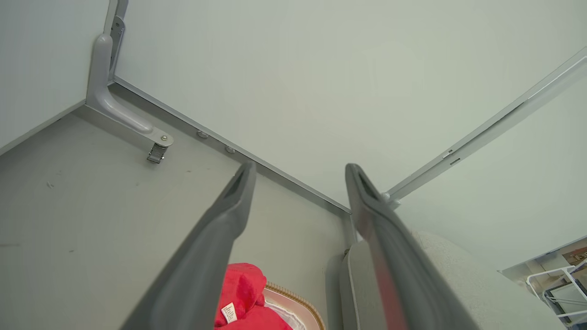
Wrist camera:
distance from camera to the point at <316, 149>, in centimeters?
Approx. 77.1 centimeters.
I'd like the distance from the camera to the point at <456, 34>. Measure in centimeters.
Approx. 52.6 centimeters.
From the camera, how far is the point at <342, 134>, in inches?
Approx. 28.8 inches.
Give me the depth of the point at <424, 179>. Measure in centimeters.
Approx. 83.9 centimeters.
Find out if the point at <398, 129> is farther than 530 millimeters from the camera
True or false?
True.
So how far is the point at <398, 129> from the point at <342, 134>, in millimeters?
Approx. 179 millimeters.
